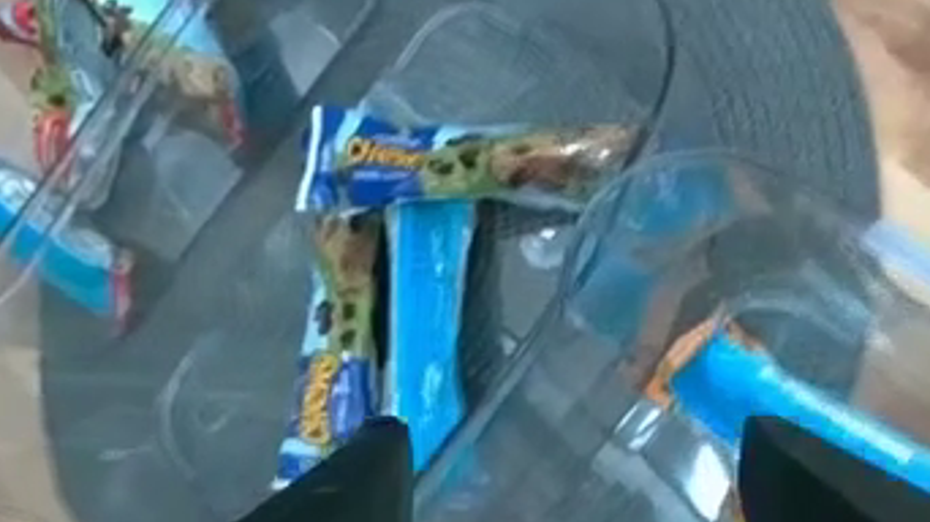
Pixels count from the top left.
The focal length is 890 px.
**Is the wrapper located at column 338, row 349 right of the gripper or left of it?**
left

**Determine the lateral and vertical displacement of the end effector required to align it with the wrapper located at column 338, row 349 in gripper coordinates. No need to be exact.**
left by 3 inches; down by 3 inches

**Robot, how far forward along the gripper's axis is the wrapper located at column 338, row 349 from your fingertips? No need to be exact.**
about 8 inches

